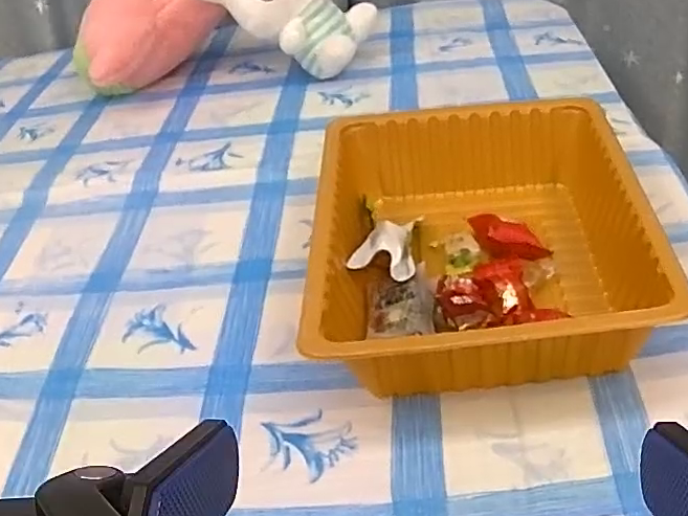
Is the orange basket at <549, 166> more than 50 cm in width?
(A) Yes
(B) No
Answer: B
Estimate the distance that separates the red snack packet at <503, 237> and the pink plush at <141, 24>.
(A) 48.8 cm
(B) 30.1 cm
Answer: A
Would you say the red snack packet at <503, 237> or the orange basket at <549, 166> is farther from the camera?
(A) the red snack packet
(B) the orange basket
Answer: B
